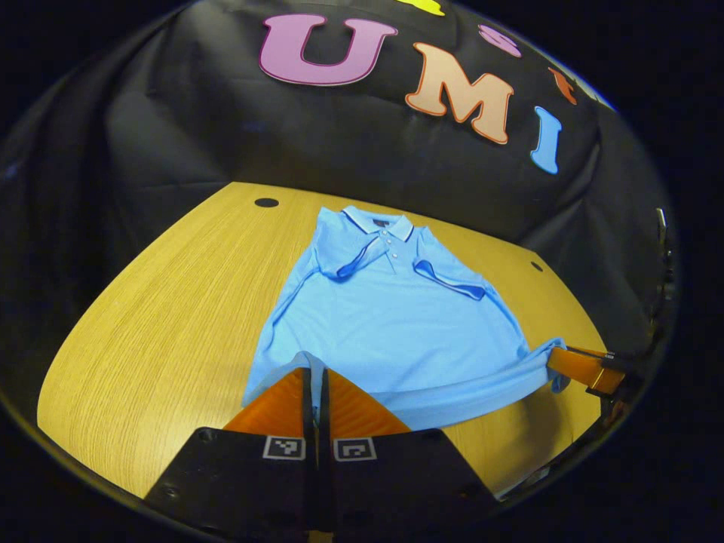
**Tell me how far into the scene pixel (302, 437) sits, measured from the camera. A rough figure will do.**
about 7 centimeters

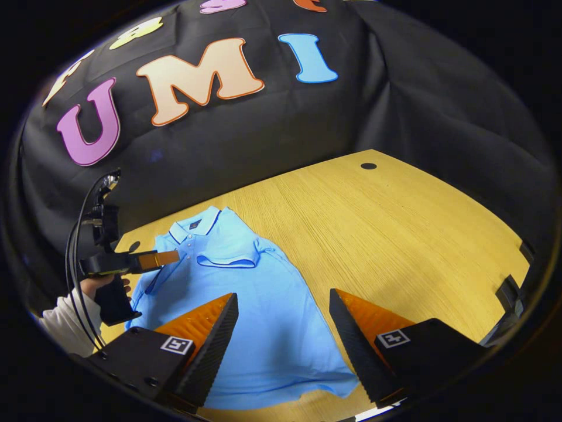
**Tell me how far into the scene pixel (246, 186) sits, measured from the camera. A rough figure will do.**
about 63 centimeters

